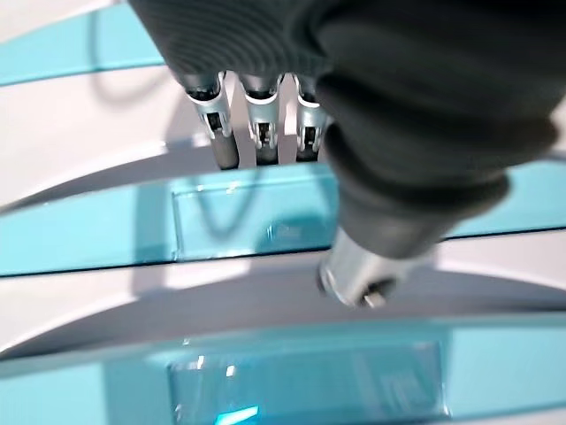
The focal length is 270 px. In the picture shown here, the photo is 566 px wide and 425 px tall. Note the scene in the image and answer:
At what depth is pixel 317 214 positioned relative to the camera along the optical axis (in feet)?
0.337

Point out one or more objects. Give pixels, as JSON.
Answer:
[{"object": "blue drawer handle", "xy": [248, 218]}]
